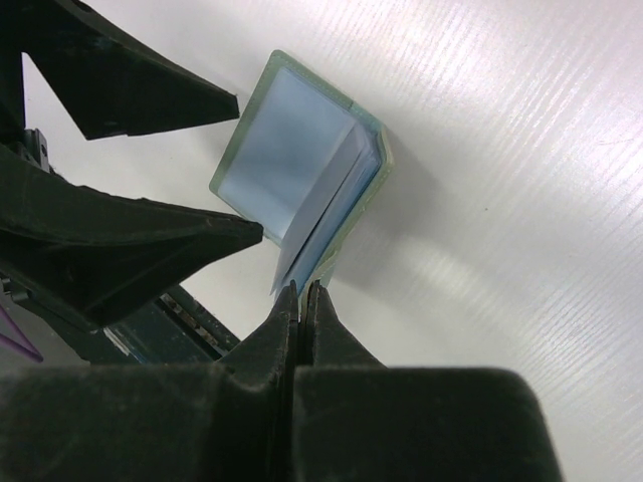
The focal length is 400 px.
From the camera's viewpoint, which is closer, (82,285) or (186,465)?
(186,465)

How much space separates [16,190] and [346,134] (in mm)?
166

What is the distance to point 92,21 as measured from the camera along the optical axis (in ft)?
0.506

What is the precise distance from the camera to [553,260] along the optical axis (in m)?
0.196

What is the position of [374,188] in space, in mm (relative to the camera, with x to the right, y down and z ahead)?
(19, -21, 153)

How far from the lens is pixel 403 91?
0.689ft

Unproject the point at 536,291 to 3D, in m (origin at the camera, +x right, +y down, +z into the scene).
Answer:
(0.109, 0.025, 0.202)

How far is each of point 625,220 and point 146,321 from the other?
34.3 cm

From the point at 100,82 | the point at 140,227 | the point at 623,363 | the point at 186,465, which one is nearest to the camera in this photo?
the point at 186,465

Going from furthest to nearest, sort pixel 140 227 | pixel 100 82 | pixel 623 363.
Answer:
pixel 623 363, pixel 100 82, pixel 140 227

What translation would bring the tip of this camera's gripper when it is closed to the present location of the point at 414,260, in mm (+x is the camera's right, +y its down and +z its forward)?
(58, -10, 77)

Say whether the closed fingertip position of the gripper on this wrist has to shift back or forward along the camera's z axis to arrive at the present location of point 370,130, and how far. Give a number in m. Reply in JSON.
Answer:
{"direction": "forward", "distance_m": 0.060}

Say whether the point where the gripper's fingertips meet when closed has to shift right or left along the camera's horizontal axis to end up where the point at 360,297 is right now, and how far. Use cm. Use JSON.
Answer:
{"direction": "right", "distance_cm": 2.8}

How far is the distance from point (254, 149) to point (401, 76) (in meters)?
0.101

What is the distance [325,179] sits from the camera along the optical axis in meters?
0.226

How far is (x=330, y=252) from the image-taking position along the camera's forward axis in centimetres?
16.6

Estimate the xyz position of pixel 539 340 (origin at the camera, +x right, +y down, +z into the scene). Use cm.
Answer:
(11.3, 5.2, 20.6)

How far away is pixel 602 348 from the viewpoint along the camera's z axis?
7.66 inches

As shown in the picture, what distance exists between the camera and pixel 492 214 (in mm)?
203

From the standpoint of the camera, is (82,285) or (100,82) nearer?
(82,285)

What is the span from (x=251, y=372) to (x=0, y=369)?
22.04 inches

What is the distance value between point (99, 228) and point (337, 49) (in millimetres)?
166

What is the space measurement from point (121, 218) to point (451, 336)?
0.599 feet

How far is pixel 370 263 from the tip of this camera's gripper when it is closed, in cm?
9.6

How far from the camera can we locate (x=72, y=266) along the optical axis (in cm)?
14.0

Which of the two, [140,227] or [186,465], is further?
[140,227]

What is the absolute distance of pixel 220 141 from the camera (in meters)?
0.266
